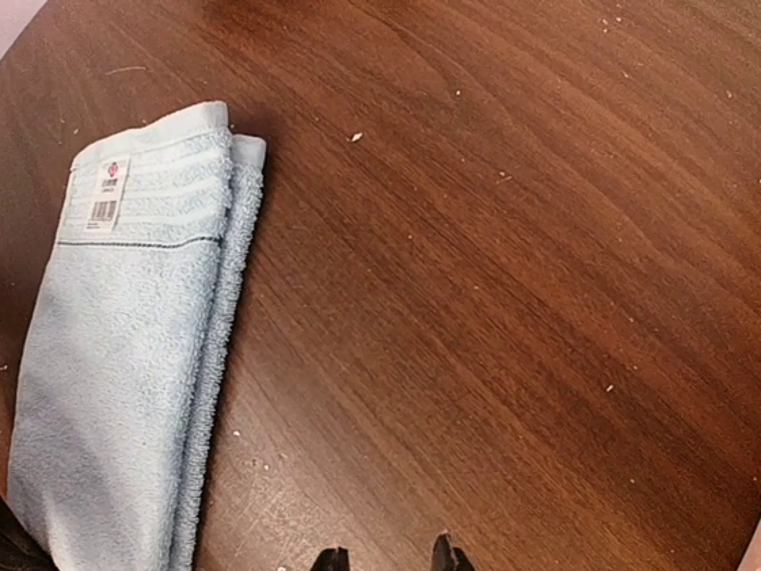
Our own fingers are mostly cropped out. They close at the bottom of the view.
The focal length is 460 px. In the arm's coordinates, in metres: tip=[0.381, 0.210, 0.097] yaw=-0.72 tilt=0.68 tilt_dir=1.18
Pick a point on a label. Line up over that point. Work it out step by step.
Label: at (113, 170)
Spot straight below the gripper: (445, 505)
Gap right in the image ≈ -0.188 m
Gap up in the image ≈ 0.180 m
Image right, in the arm's axes = (cos(yaw), sin(yaw)) = (cos(-0.72), sin(-0.72)) = (0.752, -0.659)
Image up, in the arm's axes = (-sin(yaw), cos(yaw)) = (0.659, 0.752)
Move = gap right × image right + gap up × image up = -0.188 × (0.752, -0.659) + 0.180 × (0.659, 0.752) = (-0.023, 0.259) m
Target = tip + move = (0.381, 0.210) + (-0.023, 0.259) = (0.358, 0.469) m
Length of the move = √((-0.023)² + 0.259²) = 0.260 m
Lined up before the move (within 0.02 m)? 0.260 ≥ 0.02, so no
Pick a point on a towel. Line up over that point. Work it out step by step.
Towel: at (128, 335)
Spot straight below the gripper: (445, 505)
Gap right in the image ≈ -0.164 m
Gap up in the image ≈ 0.077 m
Image right, in the arm's axes = (cos(yaw), sin(yaw)) = (cos(-0.72), sin(-0.72)) = (0.752, -0.659)
Image up, in the arm's axes = (-sin(yaw), cos(yaw)) = (0.659, 0.752)
Move = gap right × image right + gap up × image up = -0.164 × (0.752, -0.659) + 0.077 × (0.659, 0.752) = (-0.073, 0.166) m
Target = tip + move = (0.381, 0.210) + (-0.073, 0.166) = (0.308, 0.376) m
Length of the move = √((-0.073)² + 0.166²) = 0.181 m
Lined up before the move (within 0.02 m)? 0.181 ≥ 0.02, so no
